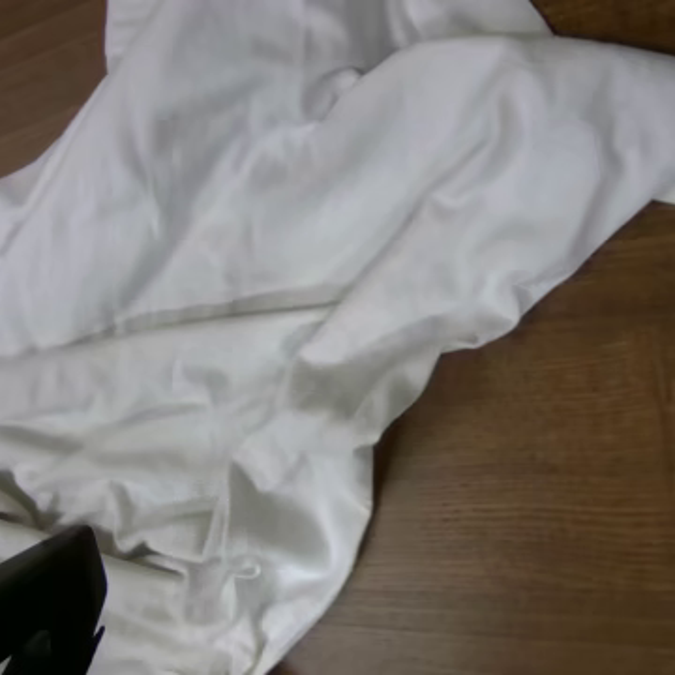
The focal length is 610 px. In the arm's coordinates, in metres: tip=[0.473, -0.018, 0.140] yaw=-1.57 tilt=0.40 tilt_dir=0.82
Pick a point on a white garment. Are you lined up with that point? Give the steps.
White garment: at (139, 344)
Going straight down, the gripper lands at: (524, 368)
Offset right in the image ~ -0.180 m
Offset up in the image ~ -0.001 m
Image right, in the arm's axes = (cos(yaw), sin(yaw)) = (cos(-1.57), sin(-1.57)) = (0.001, -1.000)
Image up, in the arm's axes = (-sin(yaw), cos(yaw)) = (1.000, 0.001)
Move = offset right * image right + offset up * image up = -0.180 * (0.001, -1.000) + (-0.001) * (1.000, 0.001) = (-0.001, 0.180) m
New position = tip + move = (0.473, -0.018) + (-0.001, 0.180) = (0.472, 0.162) m
Length of the move = sqrt((-0.001)**2 + 0.180**2) = 0.180 m
Lined up (within 0.02 m)? 0.180 >= 0.02, so no
